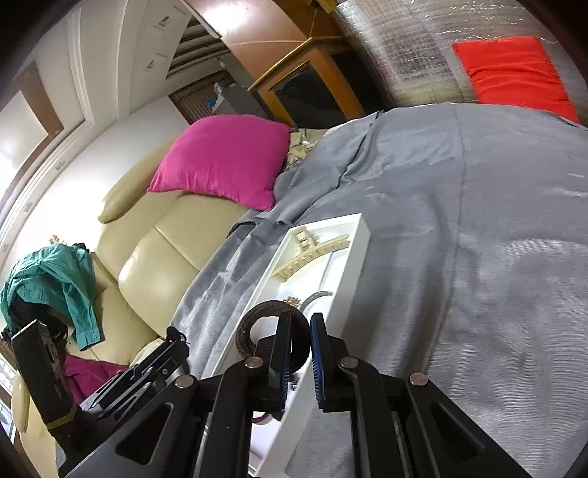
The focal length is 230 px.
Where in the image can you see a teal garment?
(55,283)

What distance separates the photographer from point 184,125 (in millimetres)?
3402

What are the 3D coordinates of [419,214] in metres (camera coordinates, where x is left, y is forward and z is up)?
(-0.177, 0.290, 0.065)

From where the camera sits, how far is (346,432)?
0.506ft

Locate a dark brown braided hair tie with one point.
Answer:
(254, 324)

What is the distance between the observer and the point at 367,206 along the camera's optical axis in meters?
0.376

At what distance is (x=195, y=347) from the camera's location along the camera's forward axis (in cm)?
40.2

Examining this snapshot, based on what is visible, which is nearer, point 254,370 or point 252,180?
point 254,370

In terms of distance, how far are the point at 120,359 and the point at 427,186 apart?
3.046 ft

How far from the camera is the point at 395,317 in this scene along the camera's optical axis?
8.36 inches

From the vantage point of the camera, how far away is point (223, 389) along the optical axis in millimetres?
60

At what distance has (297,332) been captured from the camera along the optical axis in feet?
0.378

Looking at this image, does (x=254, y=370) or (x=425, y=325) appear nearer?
(x=254, y=370)

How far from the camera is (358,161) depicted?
0.511 metres

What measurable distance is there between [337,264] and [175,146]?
59.2 centimetres

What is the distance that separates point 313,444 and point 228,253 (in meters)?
0.481

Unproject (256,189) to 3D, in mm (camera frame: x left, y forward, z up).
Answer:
(104, 547, 176)

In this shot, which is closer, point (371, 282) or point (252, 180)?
point (371, 282)

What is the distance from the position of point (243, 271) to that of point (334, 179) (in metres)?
0.313
